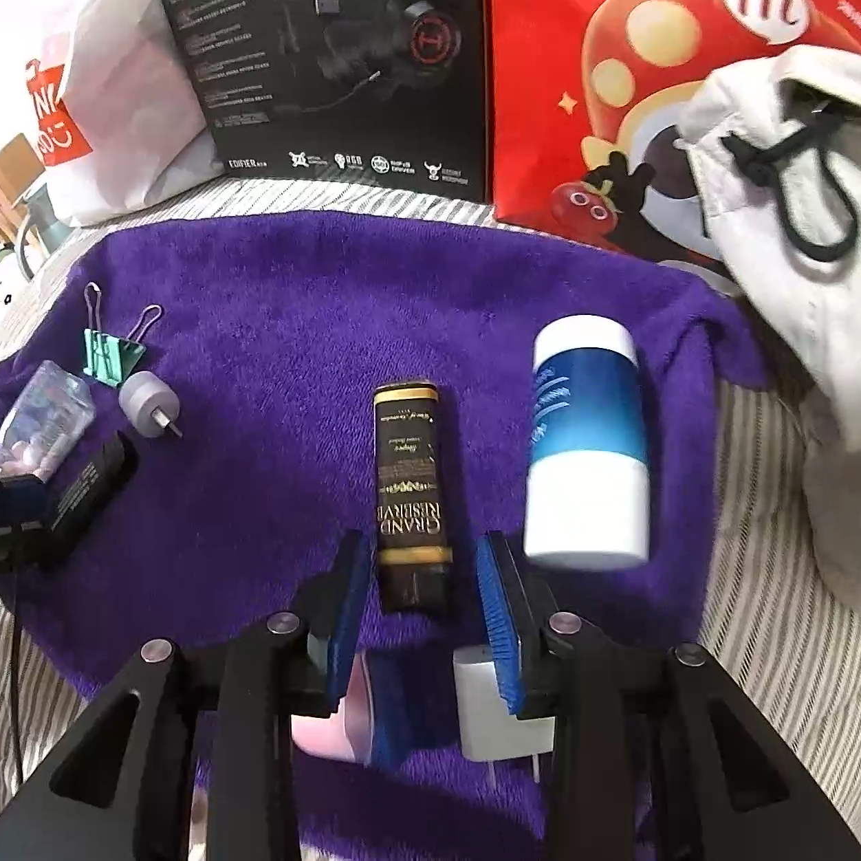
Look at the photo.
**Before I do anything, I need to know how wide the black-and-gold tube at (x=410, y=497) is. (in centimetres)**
around 2.0 cm

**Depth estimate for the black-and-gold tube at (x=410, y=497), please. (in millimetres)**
around 129 mm

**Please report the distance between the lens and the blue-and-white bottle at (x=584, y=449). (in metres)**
around 0.105 m

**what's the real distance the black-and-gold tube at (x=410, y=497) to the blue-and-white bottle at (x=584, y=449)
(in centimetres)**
around 5.4 cm

